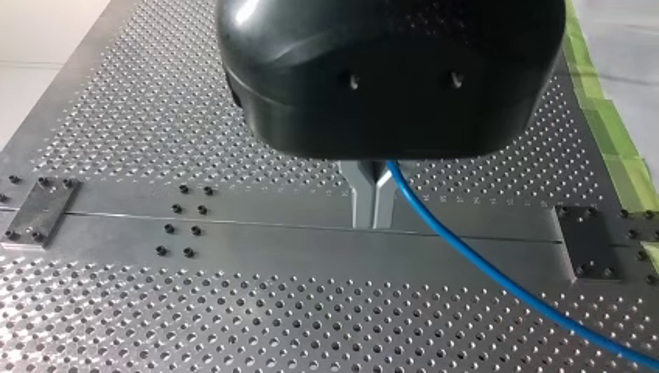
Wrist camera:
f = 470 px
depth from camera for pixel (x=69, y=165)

60.1 cm.

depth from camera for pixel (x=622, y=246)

53.2 cm.

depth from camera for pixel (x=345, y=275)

50.4 cm.

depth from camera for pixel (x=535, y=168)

60.8 cm.

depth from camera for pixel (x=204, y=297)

48.6 cm.

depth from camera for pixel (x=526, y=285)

50.0 cm.

